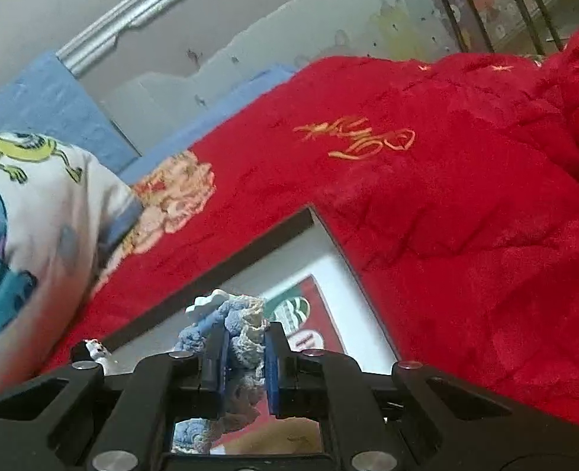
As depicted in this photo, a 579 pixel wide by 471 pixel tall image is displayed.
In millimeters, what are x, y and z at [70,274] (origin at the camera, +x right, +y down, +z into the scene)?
(-266, 49, 492)

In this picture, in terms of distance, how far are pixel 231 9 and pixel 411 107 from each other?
925 millimetres

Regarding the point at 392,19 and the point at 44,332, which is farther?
the point at 392,19

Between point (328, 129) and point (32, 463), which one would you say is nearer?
point (32, 463)

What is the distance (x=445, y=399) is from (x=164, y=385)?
56 millimetres

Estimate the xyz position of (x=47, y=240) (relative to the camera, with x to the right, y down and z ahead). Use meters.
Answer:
(-0.283, 0.007, 0.463)

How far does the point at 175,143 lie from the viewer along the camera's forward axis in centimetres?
92.8

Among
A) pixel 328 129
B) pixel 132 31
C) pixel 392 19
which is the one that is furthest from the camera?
pixel 392 19

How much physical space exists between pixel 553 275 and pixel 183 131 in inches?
36.13

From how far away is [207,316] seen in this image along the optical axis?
149 mm

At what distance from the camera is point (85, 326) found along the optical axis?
1.537 ft

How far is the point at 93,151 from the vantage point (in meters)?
1.116

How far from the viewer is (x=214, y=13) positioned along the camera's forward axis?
44.16 inches

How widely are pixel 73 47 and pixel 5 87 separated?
8.89 inches

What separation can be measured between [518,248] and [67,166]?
568mm

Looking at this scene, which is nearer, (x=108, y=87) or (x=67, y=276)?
(x=67, y=276)

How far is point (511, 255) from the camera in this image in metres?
0.209

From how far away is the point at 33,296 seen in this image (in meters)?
0.434

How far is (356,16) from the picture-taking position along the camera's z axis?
1247mm

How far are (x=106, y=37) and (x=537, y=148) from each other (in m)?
1.143

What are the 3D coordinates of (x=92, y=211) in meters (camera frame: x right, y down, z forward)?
(-0.275, -0.033, 0.574)

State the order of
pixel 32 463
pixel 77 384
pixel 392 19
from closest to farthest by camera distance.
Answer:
pixel 32 463
pixel 77 384
pixel 392 19

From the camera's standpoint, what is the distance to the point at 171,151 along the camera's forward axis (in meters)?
0.900
